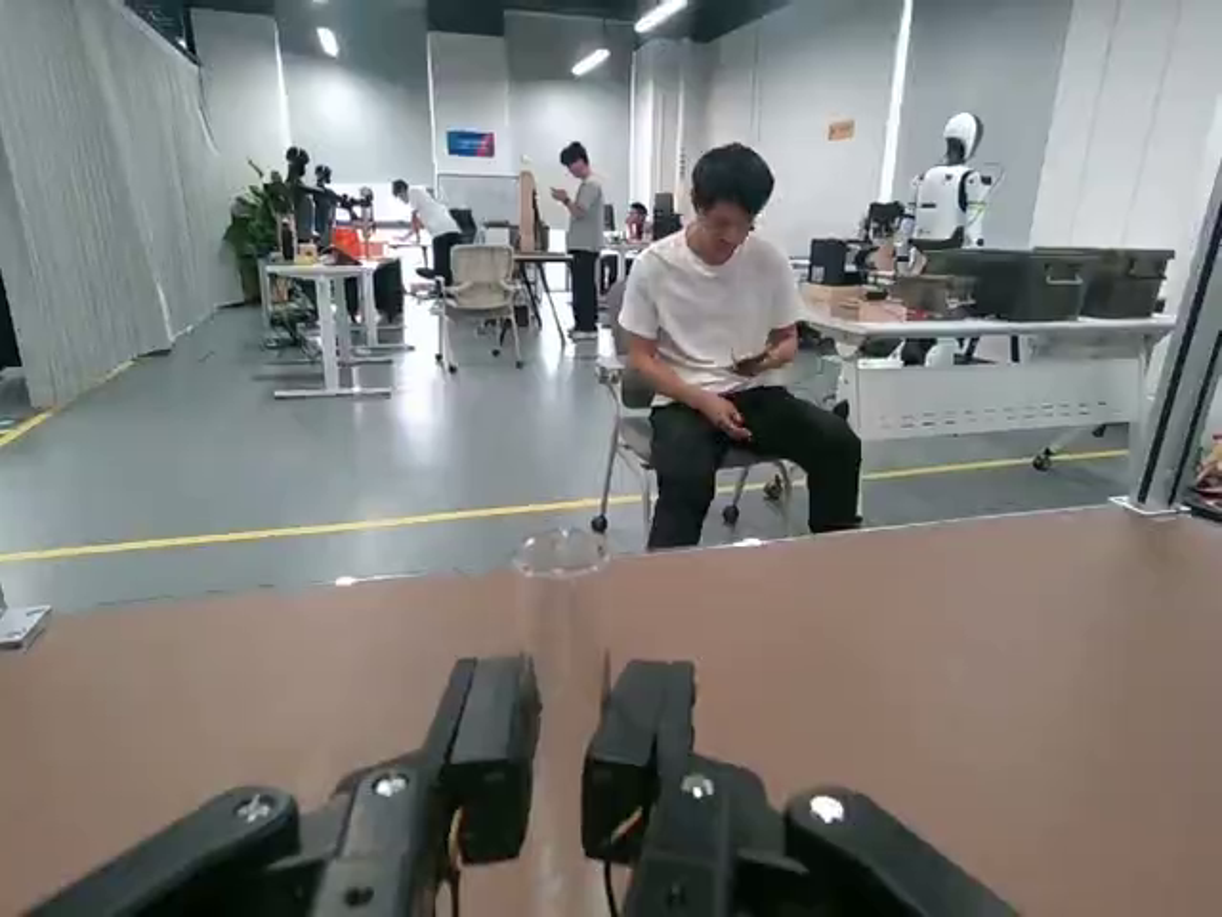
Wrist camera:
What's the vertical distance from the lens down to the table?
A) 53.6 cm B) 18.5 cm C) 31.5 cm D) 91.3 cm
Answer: C
